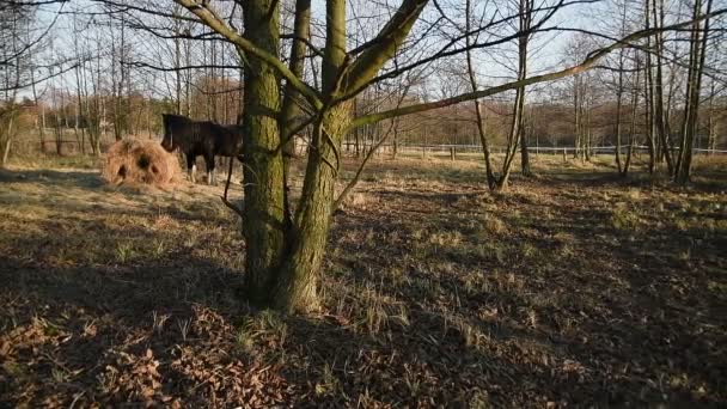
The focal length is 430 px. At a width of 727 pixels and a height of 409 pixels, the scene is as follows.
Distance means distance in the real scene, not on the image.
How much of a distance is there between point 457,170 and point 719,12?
64.3 ft

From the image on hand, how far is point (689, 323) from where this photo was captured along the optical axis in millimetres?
3955

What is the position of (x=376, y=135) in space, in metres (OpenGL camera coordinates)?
(0.98, 5.36, -33.72)

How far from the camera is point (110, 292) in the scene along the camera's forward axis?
4.09 metres

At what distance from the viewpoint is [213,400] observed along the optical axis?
2.76 m

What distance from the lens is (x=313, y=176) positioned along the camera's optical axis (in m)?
3.66

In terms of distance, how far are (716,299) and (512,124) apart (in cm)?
902

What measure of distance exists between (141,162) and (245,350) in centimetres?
1020

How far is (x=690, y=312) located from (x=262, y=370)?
4.05m

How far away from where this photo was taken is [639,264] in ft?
18.5

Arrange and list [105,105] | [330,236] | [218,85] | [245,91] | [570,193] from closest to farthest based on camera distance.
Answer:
[245,91]
[330,236]
[570,193]
[218,85]
[105,105]

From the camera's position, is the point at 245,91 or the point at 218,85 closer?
the point at 245,91

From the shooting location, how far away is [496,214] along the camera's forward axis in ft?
29.8

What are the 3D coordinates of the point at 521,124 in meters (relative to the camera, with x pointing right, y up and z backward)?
(5.29, 2.66, -14.45)

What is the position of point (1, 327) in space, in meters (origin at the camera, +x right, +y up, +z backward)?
(-2.83, -0.96, -3.39)

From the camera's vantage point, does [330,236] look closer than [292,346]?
No

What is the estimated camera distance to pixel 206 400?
276cm

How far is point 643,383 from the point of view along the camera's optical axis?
3129 mm

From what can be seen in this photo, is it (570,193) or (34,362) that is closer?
(34,362)

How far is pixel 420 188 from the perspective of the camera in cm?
1375

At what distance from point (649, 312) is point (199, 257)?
500 cm

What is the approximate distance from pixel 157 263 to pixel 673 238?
7620 millimetres

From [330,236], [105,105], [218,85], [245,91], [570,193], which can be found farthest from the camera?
[105,105]
